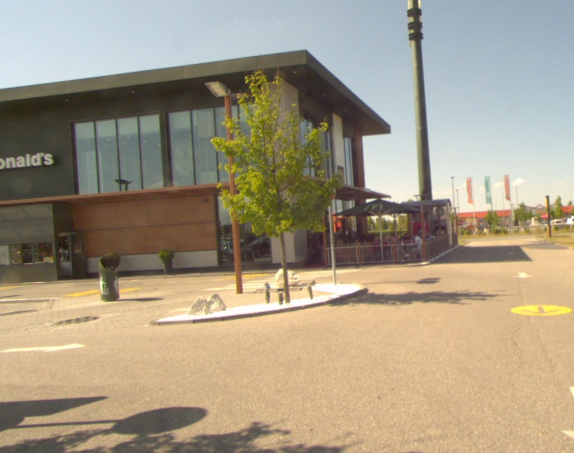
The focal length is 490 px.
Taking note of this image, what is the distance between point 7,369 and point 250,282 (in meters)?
12.0

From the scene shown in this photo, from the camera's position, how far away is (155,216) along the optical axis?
26.4 meters

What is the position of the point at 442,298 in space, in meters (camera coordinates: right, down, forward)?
(3.62, 1.65, 10.78)

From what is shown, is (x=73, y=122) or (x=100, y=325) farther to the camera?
(x=73, y=122)

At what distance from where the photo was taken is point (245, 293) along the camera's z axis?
51.6 ft

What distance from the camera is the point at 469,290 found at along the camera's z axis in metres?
11.8

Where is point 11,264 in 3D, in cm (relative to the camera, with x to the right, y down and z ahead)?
(-1266, 188, 2832)

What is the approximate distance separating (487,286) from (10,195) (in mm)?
25880

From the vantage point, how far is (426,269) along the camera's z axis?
19.0m

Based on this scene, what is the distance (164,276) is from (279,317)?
54.1 ft

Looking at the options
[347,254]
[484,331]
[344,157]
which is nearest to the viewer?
[484,331]

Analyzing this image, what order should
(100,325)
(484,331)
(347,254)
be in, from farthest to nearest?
(347,254) → (100,325) → (484,331)

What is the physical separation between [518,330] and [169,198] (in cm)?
2112

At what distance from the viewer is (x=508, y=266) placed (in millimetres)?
17488

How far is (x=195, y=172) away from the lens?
25574 mm

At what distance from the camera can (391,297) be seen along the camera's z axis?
37.5ft

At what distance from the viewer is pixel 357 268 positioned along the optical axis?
21.5 metres

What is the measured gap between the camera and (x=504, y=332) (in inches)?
274

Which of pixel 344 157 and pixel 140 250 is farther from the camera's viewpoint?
pixel 344 157

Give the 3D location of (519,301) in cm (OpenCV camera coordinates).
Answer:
(491, 159, 949)

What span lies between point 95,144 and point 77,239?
4.82 m

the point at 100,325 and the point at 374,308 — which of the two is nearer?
the point at 374,308

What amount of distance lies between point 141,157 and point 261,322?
18756 mm
